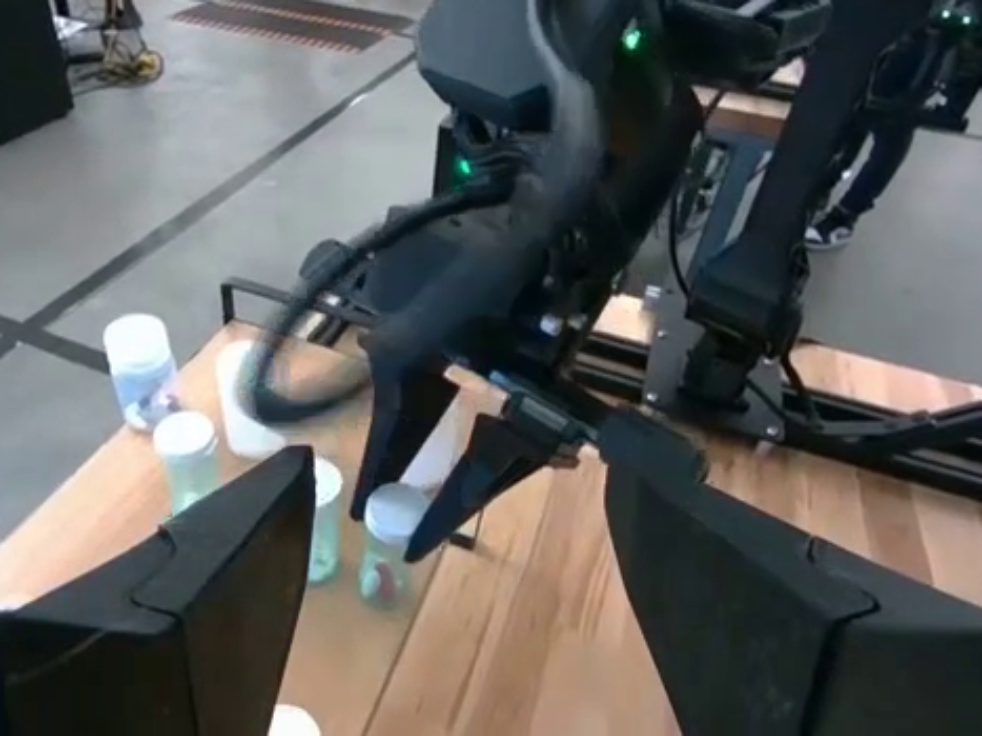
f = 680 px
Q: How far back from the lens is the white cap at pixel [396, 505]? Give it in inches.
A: ~11.4 inches
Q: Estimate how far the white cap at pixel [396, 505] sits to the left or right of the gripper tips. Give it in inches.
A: Left: 0.7 inches
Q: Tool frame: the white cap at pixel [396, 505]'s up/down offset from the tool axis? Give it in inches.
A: Down: 3.9 inches
